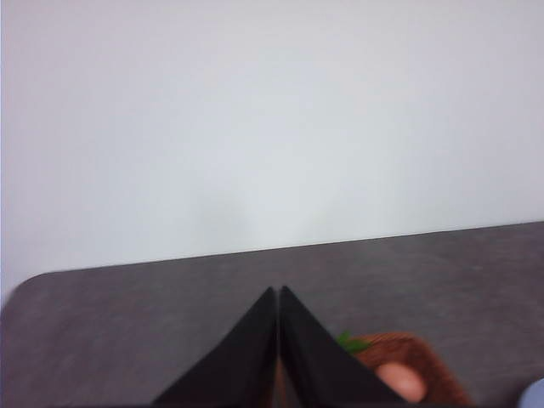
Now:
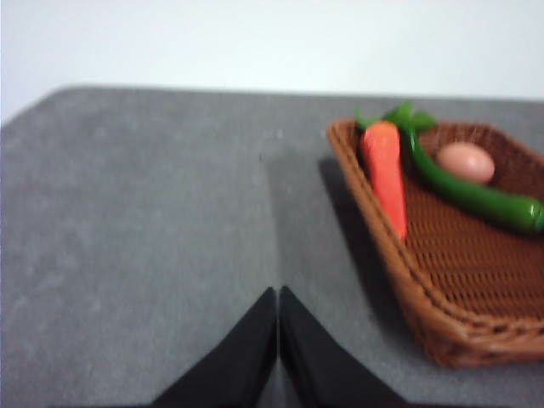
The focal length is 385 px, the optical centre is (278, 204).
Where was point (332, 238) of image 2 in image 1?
out of view
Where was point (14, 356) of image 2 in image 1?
out of view
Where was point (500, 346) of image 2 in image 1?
out of view
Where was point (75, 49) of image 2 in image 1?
[29, 251]
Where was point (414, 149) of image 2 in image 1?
hidden
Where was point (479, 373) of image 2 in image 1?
out of view
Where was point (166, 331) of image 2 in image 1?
out of view
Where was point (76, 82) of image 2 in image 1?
[31, 278]
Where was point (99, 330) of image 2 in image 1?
out of view
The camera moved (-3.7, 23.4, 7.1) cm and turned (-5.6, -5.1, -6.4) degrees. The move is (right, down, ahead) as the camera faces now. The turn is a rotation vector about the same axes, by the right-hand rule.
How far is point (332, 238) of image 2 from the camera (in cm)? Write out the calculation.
Same point in image 1: out of view, so can't triangulate
Depth ≈ 34.8 cm
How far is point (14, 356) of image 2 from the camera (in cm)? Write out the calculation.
Same point in image 1: out of view, so can't triangulate
Depth ≈ 23.4 cm
